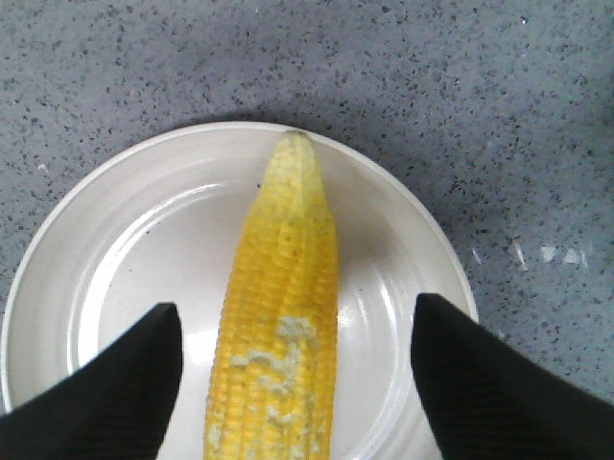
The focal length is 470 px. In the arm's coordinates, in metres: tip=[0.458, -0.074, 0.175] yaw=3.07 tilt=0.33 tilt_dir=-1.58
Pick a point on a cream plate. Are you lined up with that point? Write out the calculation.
Cream plate: pixel (144, 235)
Going straight down, the gripper lands at: (296, 286)
Gap right in the picture ~ -0.072 m
Gap up in the picture ~ 0.012 m
Picture right, in the arm's axes = (cos(yaw), sin(yaw)) = (cos(3.07), sin(3.07)) = (-0.997, 0.072)
Picture up, in the arm's axes = (-sin(yaw), cos(yaw)) = (-0.072, -0.997)
Move = gap right * picture right + gap up * picture up = -0.072 * (-0.997, 0.072) + 0.012 * (-0.072, -0.997) = (0.071, -0.017) m
Target = tip + move = (0.458, -0.074) + (0.071, -0.017) = (0.529, -0.091) m
Distance to move = sqrt(0.071**2 + (-0.017)**2) = 0.073 m
Lined up (within 0.02 m)? 0.073 >= 0.02, so no
